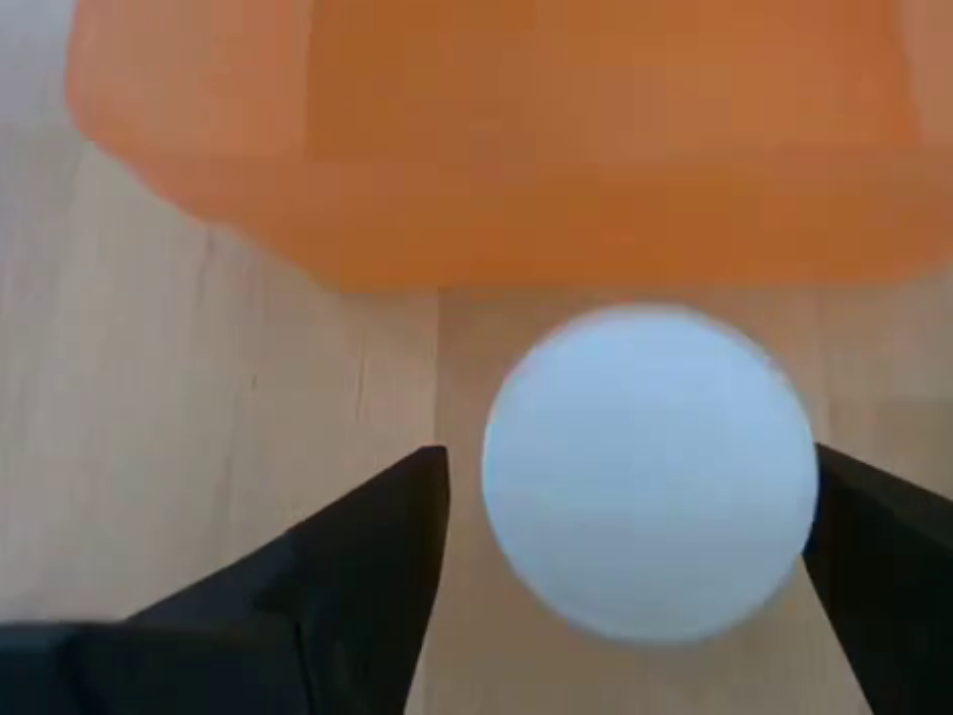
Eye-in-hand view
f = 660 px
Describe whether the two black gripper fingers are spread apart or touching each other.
The two black gripper fingers are spread apart.
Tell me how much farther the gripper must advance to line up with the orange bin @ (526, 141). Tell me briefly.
0.086 m.
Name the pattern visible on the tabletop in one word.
Woodgrain
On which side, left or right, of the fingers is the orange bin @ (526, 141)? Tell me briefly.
My answer: left.
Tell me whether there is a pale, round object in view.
Yes, there is a pale, round object in view.
